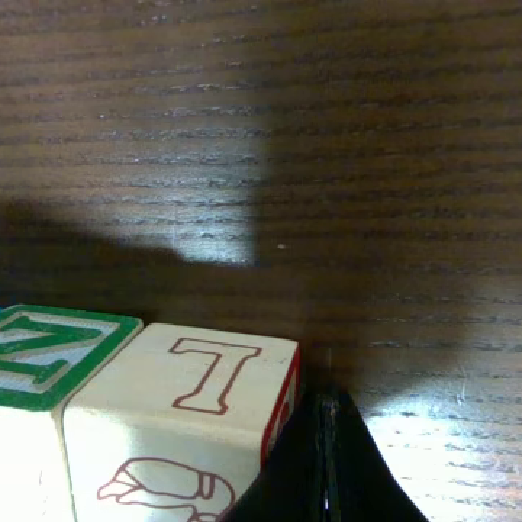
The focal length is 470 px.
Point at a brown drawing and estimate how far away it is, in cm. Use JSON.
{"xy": [154, 483], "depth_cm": 7.3}
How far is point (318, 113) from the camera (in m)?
0.077
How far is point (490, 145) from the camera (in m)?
0.076
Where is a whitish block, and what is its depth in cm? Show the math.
Position in the image: (174, 419)
Edges: (64, 423), (282, 423)
Size in pixels = 282 - 64 = 218 px
Physical size ≈ 3.3 cm
Distance = focal length * physical size / size in pixels = 470 * 3.3 / 218 = 7.1 cm
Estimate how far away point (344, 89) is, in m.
0.075
